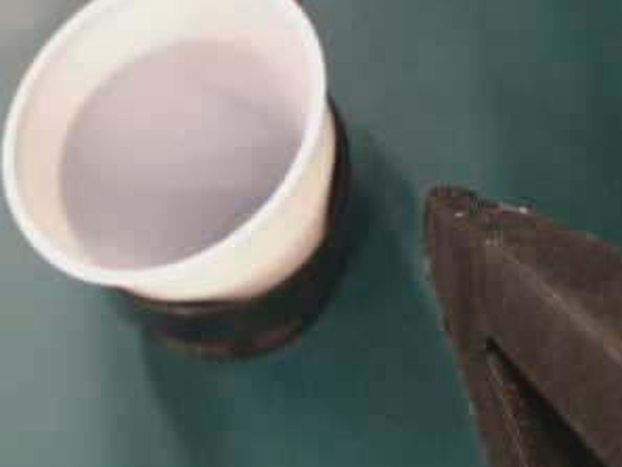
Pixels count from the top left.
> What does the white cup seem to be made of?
Paper or plastic
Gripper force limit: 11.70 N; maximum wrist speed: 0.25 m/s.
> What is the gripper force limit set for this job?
11.70 N
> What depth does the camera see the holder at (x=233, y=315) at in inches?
12.9
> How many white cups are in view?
One
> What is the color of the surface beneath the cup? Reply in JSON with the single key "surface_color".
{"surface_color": "teal"}
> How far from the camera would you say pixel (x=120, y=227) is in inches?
13.0
